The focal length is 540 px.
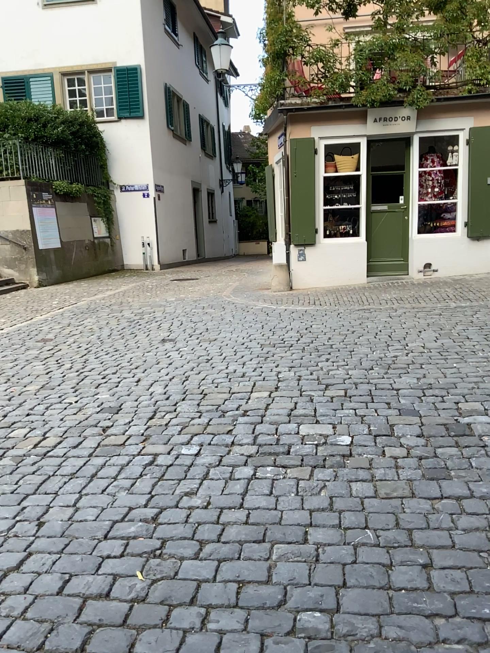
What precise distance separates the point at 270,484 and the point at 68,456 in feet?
4.12

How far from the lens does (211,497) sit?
259 centimetres

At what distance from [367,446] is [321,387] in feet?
3.44

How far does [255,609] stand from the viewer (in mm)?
1832

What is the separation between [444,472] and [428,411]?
838 millimetres

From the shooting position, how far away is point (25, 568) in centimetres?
215

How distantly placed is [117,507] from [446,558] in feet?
4.76

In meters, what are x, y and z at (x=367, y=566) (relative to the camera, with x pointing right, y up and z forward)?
(0.45, -0.90, 2.01)

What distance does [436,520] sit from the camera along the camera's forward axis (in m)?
2.27

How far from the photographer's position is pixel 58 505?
2611 mm

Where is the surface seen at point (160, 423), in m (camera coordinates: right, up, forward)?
(-0.56, -0.65, 3.57)

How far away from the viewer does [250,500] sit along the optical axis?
2537 mm

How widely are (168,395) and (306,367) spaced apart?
120 centimetres

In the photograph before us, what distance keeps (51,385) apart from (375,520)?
3.24 meters

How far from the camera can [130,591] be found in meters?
1.96

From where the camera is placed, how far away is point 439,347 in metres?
4.91

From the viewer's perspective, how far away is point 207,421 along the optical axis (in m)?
3.56

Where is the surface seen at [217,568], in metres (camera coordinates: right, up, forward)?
(-0.11, -0.93, 2.06)
